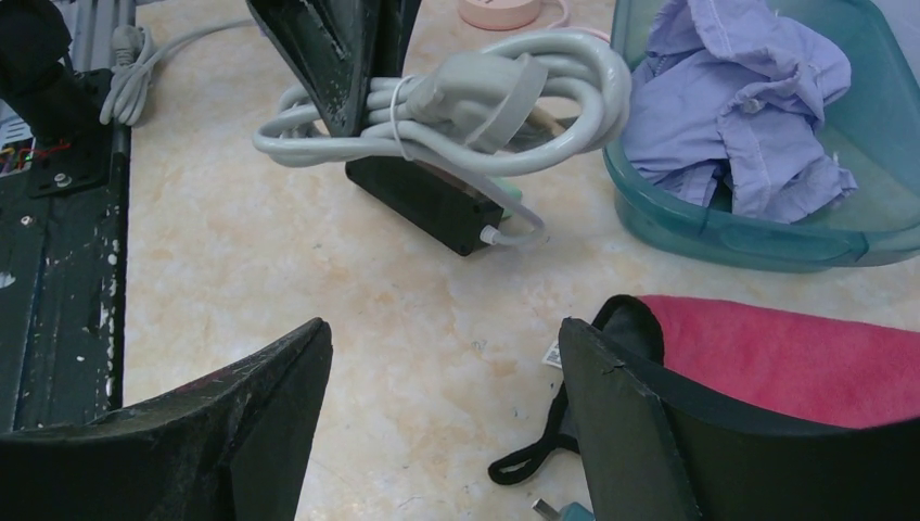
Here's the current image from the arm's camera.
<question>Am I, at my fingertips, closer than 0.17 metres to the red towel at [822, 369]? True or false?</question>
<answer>false</answer>
